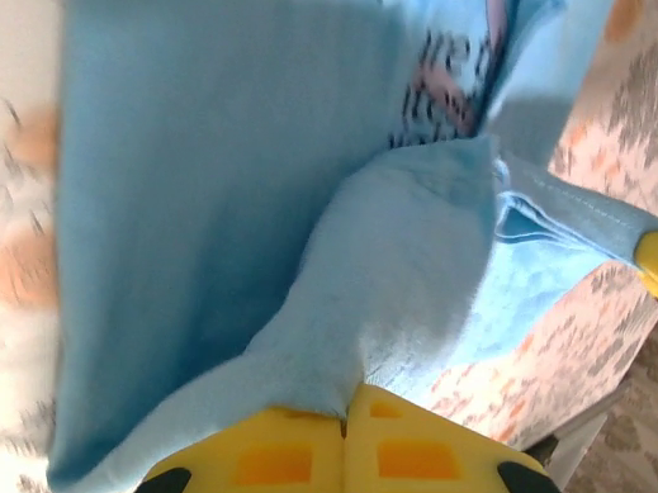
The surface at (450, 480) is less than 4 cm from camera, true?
Nope
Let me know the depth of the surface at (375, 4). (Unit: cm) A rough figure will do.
Approximately 16 cm
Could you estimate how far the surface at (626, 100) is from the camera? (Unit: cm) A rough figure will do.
Approximately 30 cm
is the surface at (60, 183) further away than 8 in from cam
Nope
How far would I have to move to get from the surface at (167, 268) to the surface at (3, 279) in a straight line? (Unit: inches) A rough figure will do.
Approximately 2 in
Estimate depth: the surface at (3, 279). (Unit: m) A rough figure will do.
Approximately 0.14 m
